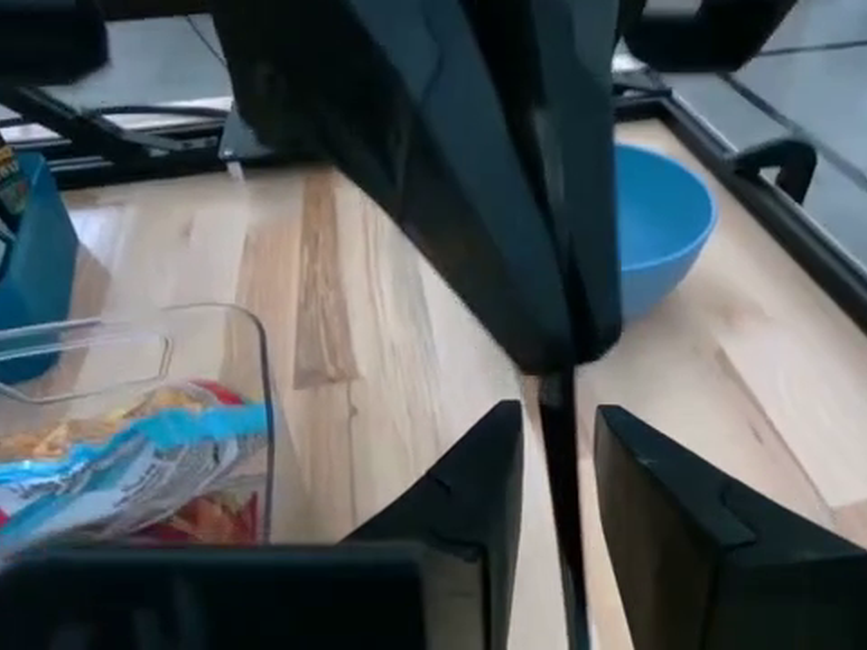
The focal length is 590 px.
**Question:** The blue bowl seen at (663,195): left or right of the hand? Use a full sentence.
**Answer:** The side of the gripper that the blue bowl seen at (663,195) is on is the right.

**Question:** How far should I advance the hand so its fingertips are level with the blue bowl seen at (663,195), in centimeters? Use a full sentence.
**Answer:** The approach-axis offset between the TCP and the blue bowl seen at (663,195) is 31.3 cm.

